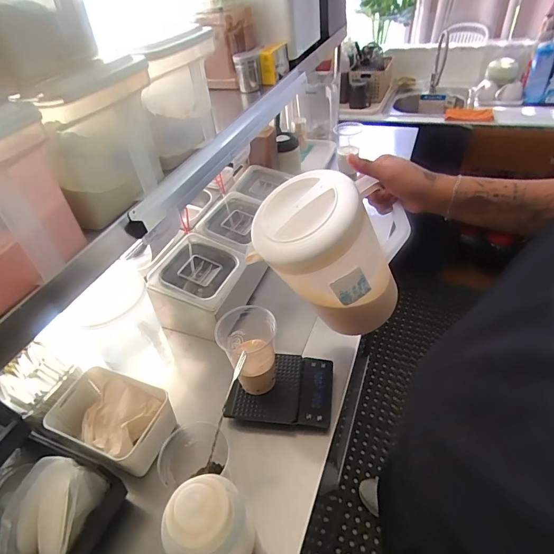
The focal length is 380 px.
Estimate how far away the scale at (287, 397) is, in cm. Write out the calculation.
Opposite edges: (229, 393), (332, 393)
Real size ≈ 18.6 cm
Size in the image = 332 - 229 = 103 px
Depth = focal length × real size / size in the image = 380 × 18.6 / 103 = 68.6 cm
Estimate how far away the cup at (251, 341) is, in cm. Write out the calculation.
Opposite edges: (250, 305), (251, 395)
Real size ≈ 15.3 cm
Size in the image = √((251 - 250)² + (395 - 305)²) = 90 px
Depth = focal length × real size / size in the image = 380 × 15.3 / 90 = 64.6 cm
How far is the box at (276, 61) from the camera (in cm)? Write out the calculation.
Opposite edges: (273, 44), (273, 85)
Real size ≈ 10.4 cm
Size in the image = 85 - 44 = 41 px
Depth = focal length × real size / size in the image = 380 × 10.4 / 41 = 96.4 cm
